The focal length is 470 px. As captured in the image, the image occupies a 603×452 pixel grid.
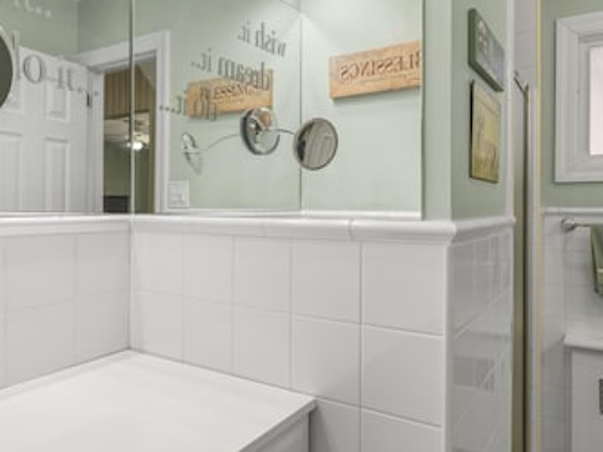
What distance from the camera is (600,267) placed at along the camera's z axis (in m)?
2.01

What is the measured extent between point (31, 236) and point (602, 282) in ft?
6.86

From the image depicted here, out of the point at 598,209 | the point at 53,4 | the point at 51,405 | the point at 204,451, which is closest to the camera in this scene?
the point at 204,451

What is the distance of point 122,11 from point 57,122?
0.35 m

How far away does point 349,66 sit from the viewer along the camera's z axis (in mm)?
975

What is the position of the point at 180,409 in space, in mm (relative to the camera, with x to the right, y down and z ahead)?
(-216, 324, 857)

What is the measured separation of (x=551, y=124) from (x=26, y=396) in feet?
7.33

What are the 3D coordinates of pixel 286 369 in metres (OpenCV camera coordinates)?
(-0.03, 0.28, 0.94)

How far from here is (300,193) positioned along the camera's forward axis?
1.05 metres

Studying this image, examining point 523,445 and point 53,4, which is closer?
point 53,4

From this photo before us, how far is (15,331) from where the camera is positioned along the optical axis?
0.96 meters

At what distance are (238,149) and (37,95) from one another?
18.1 inches

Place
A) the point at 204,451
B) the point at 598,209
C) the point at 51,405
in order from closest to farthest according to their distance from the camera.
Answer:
the point at 204,451, the point at 51,405, the point at 598,209

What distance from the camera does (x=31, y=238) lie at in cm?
98

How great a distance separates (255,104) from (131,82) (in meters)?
0.35

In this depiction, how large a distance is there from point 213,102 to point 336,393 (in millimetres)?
742

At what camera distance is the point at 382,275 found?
0.81 meters

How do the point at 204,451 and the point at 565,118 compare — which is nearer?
the point at 204,451

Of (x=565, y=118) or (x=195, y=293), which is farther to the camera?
(x=565, y=118)

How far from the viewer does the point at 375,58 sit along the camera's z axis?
93 centimetres

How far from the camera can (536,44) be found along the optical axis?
202 cm

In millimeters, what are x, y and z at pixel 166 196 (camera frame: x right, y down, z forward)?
(-344, -77, 1190)

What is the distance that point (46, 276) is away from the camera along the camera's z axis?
1014 mm
